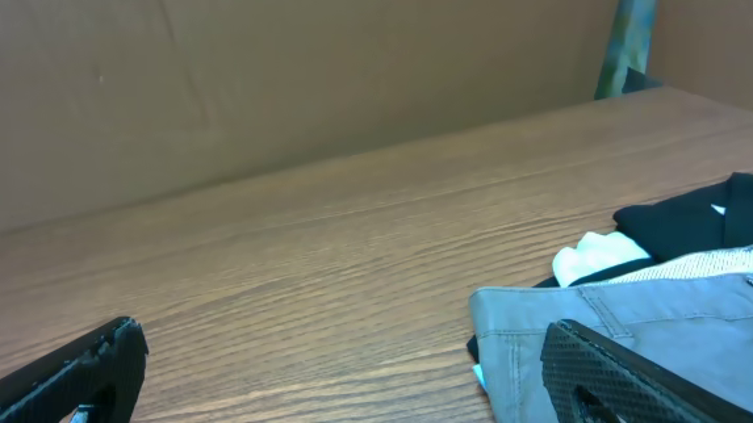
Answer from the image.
Question: In image terms, is the grey trousers near x=690, y=322 left of the end effector? Write 1 for yes and 0 for no.
Answer: 0

Question: what's the forward distance to the grey trousers near x=690, y=322 from the fingertips along the gripper's pointing direction
Report lengths in m.
Answer: 0.125

